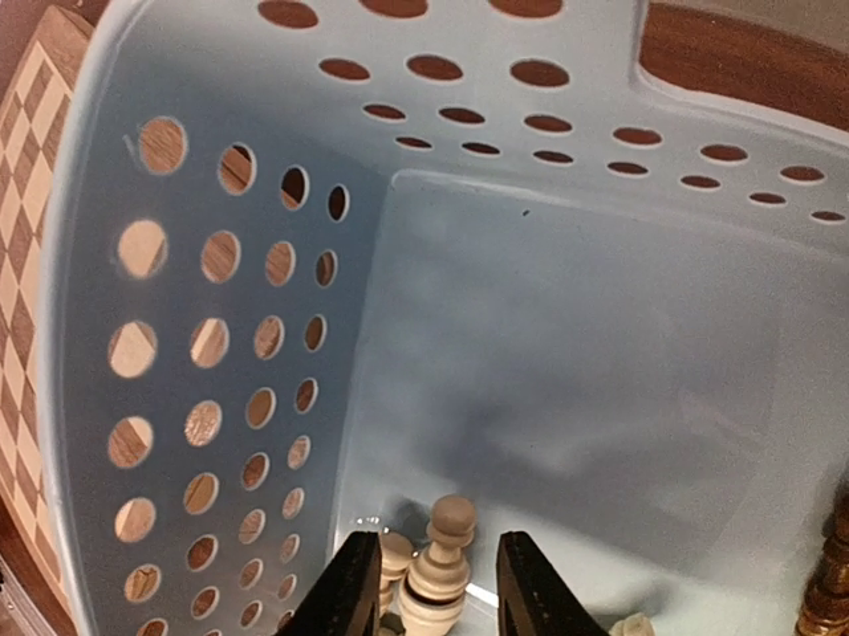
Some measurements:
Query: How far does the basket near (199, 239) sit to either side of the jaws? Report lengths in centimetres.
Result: left: 3.8 centimetres
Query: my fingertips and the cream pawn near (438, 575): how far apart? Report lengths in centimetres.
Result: 1.2 centimetres
